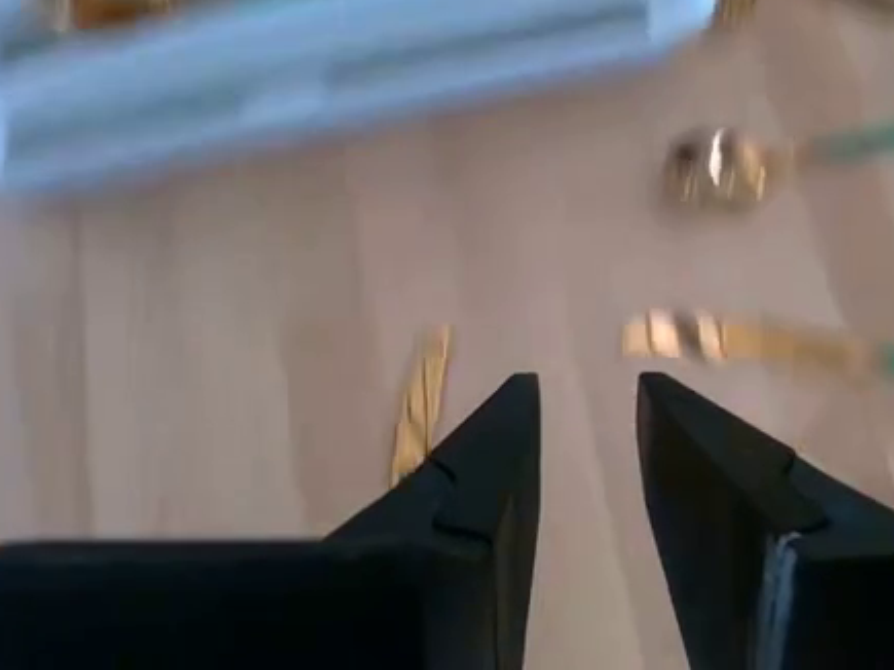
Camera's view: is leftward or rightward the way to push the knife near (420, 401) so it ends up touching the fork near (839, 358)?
Rightward

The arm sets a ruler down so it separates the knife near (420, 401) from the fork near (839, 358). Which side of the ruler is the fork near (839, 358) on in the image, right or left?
Right

